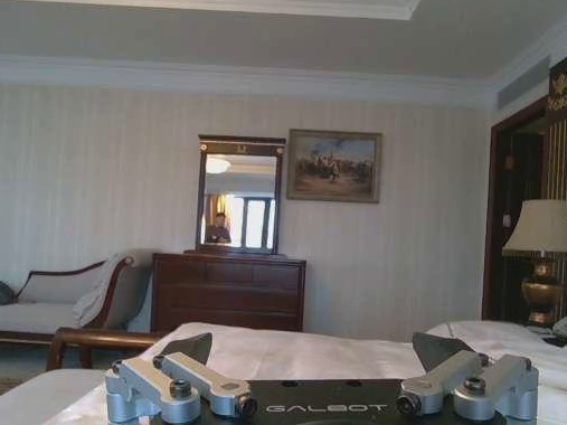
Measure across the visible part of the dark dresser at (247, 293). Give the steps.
Physical size: about 108.0 cm
Edge pixels: (153, 293), (303, 293)
Size in the image = 303 - 153 = 150 px
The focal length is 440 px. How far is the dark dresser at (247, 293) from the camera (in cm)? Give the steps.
Distance = focal length * physical size / size in the image = 440 * 108.0 / 150 = 316.8 cm
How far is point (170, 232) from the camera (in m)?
3.64
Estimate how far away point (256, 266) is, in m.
3.20
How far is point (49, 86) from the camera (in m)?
3.64
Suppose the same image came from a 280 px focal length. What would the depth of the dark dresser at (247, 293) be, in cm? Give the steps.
Distance = focal length * physical size / size in the image = 280 * 108.0 / 150 = 201.6 cm
